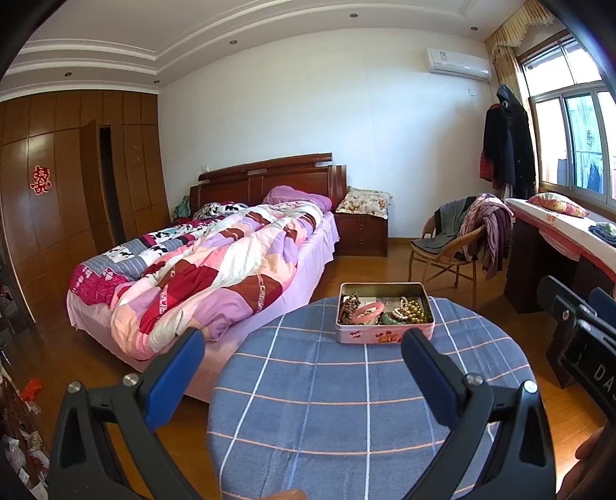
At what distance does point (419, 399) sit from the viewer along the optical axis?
28.8 cm

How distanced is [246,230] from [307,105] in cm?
178.1

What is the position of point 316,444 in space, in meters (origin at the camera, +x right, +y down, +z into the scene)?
(0.022, 0.247, 0.249)

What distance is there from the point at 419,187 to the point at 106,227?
3.57m

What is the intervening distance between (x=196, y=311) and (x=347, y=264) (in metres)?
1.72

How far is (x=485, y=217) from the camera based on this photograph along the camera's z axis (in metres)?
0.94

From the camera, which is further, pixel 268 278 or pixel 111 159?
pixel 111 159

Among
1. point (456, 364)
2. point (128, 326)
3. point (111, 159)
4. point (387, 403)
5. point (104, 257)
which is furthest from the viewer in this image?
point (111, 159)

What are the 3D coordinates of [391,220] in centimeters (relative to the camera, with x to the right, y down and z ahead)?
(101.2, -45.3, 246.0)

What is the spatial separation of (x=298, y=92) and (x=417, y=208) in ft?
6.22

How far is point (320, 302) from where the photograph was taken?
57.4 cm

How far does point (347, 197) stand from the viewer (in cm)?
227.7

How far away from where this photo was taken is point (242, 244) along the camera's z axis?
110.4cm

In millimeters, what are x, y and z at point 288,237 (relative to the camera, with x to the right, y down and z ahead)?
(-65, -124, 1229)

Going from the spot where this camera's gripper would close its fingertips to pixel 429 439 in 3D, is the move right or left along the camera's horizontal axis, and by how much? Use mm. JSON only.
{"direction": "right", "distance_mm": 176}

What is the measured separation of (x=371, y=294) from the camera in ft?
1.83

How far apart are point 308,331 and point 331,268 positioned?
5.632 ft

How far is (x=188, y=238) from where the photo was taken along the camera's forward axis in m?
1.49

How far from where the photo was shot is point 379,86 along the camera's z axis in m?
1.95

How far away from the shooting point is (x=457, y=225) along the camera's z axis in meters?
1.31

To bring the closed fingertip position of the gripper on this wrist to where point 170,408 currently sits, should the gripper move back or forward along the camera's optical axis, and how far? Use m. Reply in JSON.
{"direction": "back", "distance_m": 0.060}

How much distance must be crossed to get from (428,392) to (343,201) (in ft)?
7.58

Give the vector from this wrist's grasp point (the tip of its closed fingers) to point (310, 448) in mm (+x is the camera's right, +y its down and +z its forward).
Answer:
(13, 215, 112)

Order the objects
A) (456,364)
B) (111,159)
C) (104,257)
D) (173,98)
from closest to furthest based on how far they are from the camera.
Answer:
1. (456,364)
2. (104,257)
3. (111,159)
4. (173,98)

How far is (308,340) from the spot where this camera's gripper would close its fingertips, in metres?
0.35

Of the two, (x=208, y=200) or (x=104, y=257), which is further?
(x=208, y=200)
